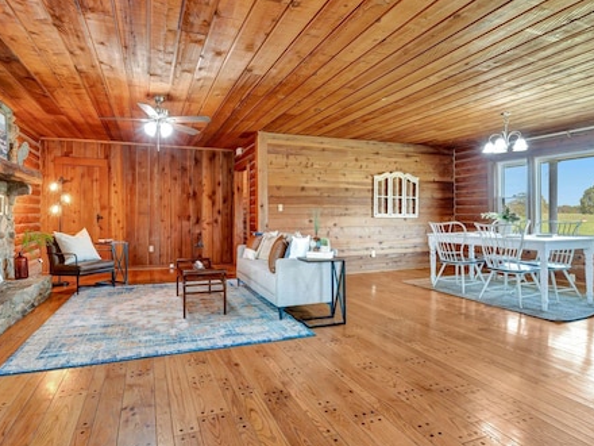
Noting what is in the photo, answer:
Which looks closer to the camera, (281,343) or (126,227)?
(281,343)

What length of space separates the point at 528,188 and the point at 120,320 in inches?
261

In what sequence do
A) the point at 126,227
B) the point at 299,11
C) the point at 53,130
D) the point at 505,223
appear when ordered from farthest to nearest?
the point at 126,227 > the point at 53,130 > the point at 505,223 > the point at 299,11

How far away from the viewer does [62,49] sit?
10.4ft

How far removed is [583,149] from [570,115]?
0.86 m

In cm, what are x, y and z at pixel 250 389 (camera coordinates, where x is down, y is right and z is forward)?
(104, -29, 235)

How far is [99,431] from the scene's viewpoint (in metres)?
1.89

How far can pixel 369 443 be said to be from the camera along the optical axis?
5.92ft

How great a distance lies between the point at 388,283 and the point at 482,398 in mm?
3800

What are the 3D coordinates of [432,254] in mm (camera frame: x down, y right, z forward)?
(489, 2090, 5816)

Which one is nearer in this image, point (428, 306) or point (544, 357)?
point (544, 357)

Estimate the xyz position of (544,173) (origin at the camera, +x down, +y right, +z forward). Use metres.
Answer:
(-0.84, 4.21, 6.42)

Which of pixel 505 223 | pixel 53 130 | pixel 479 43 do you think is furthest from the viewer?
pixel 53 130

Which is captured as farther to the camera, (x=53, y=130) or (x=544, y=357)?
(x=53, y=130)

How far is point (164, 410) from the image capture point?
2.10 meters

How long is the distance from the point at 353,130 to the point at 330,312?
333cm

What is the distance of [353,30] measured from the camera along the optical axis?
9.34 feet

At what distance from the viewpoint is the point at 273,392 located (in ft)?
7.59

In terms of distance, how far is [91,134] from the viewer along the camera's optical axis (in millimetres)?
6527

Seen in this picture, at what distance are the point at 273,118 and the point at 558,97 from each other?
3549 mm

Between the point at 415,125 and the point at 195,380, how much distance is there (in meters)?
4.97

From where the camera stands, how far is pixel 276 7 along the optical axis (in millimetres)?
2537

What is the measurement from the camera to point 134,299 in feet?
15.6
